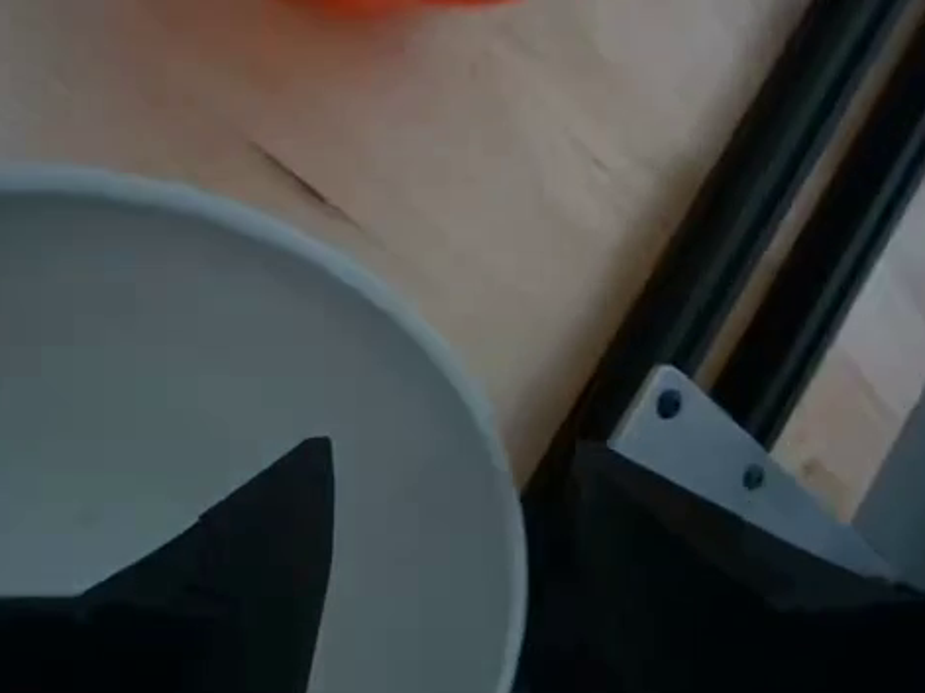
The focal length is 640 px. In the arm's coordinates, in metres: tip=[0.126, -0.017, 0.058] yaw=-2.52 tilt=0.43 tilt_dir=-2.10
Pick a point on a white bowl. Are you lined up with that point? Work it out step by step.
White bowl: pixel (55, 395)
Spot straight below the gripper: (336, 385)
Gap right in the picture: about -0.067 m
Gap up in the picture: about 0.003 m
Picture right, in the arm's axes = (cos(yaw), sin(yaw)) = (cos(-2.52), sin(-2.52)) = (-0.813, -0.582)
Picture up, in the arm's axes = (-sin(yaw), cos(yaw)) = (0.582, -0.813)
Move = gap right * picture right + gap up * picture up = -0.067 * (-0.813, -0.582) + 0.003 * (0.582, -0.813) = (0.056, 0.037) m
Goal = tip + move = (0.126, -0.017) + (0.056, 0.037) = (0.182, 0.020) m
Length of the move = sqrt(0.056^2 + 0.037^2) = 0.067 m
Lined up (within 0.02 m)? 0.067 >= 0.02, so no
